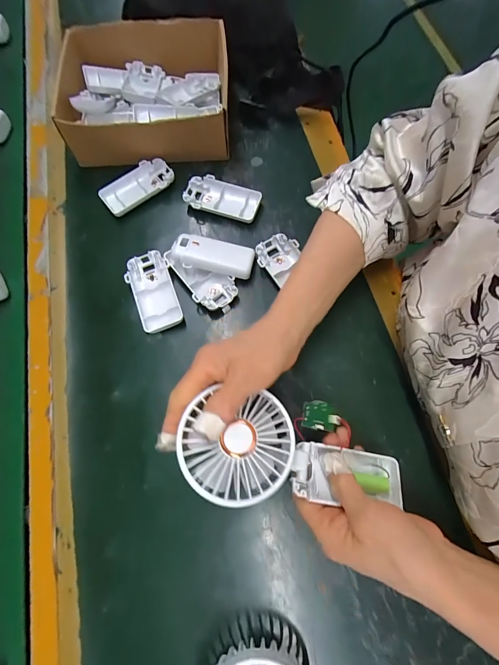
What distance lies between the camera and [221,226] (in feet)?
1.326

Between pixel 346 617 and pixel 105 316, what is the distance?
367 mm

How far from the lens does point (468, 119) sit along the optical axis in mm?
210

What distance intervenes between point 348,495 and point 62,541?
257 mm

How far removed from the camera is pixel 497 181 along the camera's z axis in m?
0.195

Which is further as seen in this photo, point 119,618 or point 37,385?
point 37,385

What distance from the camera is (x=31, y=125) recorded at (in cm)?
46.2

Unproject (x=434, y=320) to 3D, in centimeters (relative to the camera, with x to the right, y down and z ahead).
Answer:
(14.6, -0.9, 24.9)

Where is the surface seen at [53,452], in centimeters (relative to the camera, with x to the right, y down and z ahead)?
(-19.2, 11.8, 30.9)

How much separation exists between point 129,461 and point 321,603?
0.690 feet

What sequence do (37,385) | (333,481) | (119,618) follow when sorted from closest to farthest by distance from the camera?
(333,481) < (119,618) < (37,385)

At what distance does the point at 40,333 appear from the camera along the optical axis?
0.350 metres

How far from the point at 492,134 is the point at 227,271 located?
0.245 meters

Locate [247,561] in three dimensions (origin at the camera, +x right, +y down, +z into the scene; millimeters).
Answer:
(-2, 204, 281)

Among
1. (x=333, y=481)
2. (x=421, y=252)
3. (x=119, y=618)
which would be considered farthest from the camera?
(x=421, y=252)

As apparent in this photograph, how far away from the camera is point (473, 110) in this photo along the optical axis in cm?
20.6

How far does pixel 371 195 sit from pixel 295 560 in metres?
0.334

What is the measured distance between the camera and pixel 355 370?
336 mm

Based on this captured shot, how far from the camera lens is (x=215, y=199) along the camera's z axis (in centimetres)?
41.2

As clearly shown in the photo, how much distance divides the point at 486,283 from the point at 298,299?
12.4cm

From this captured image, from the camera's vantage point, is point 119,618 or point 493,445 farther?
point 119,618

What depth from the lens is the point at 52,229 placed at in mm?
397

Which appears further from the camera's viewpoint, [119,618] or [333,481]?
[119,618]
